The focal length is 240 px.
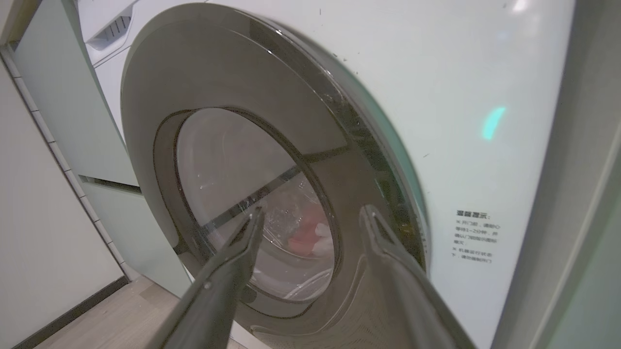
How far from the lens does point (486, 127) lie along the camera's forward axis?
6.16 inches

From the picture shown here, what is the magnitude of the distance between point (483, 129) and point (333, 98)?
0.106 m

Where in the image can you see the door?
(218, 63)

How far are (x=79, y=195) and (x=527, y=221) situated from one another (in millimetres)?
1186

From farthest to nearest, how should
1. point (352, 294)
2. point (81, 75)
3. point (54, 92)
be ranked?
1. point (54, 92)
2. point (81, 75)
3. point (352, 294)

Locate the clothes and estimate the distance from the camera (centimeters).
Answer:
(303,237), 31.9 centimeters

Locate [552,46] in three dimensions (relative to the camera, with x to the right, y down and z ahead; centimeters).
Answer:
(13.7, -7.3, 12.5)

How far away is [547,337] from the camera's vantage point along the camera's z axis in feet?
0.652

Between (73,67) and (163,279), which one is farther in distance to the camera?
(163,279)

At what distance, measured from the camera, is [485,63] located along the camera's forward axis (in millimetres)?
143

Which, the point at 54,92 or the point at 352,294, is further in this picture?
the point at 54,92

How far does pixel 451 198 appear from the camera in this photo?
0.609ft

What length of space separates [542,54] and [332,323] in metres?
0.314

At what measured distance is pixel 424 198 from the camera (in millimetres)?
198

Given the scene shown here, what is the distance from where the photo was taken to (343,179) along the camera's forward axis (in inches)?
7.96

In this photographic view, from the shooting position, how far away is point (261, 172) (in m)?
0.307

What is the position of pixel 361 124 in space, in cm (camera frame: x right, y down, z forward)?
(3.8, -3.7, 17.4)

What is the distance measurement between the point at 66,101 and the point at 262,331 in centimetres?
69.1

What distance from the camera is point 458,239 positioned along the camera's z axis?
196 millimetres
